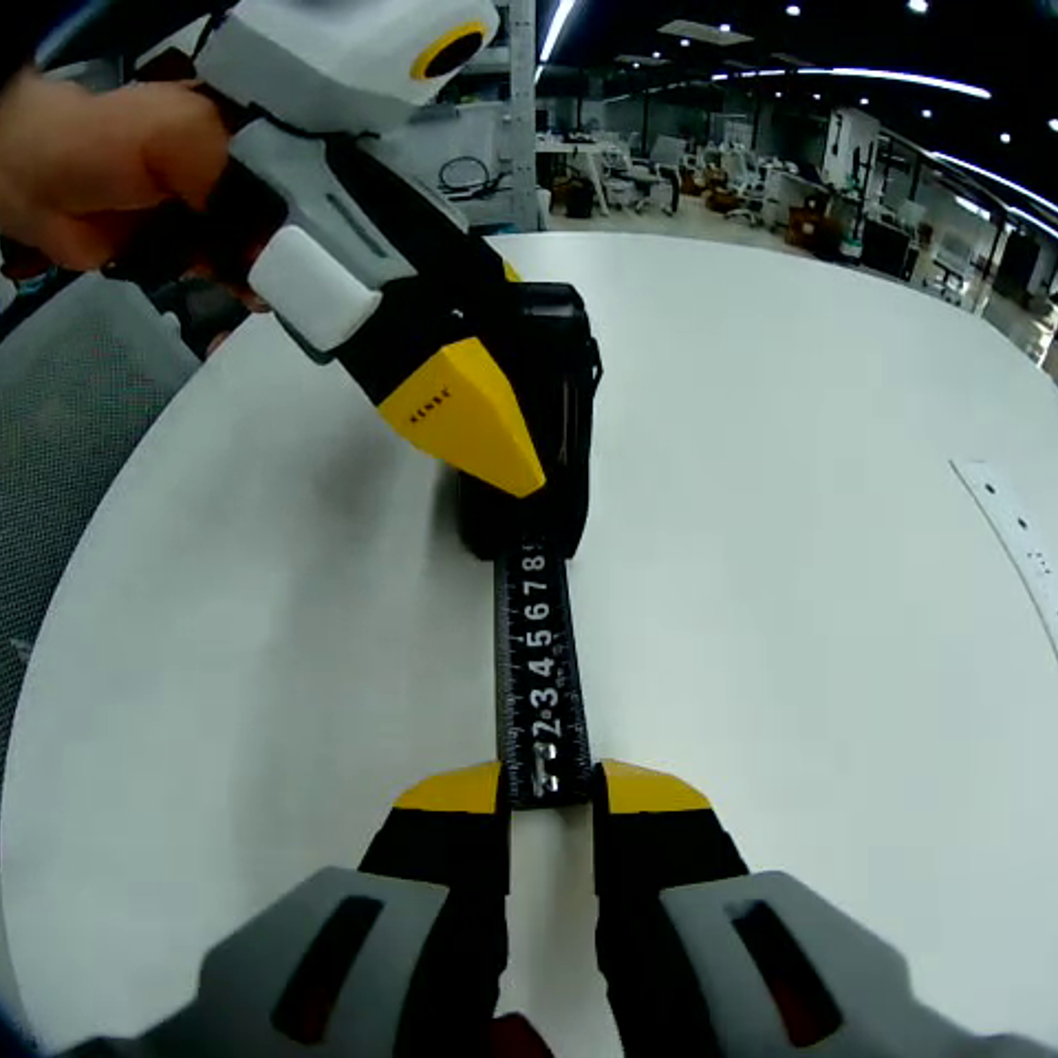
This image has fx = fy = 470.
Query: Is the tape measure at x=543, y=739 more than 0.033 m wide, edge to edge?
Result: no
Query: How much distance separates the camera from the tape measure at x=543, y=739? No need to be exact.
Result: approx. 0.12 m
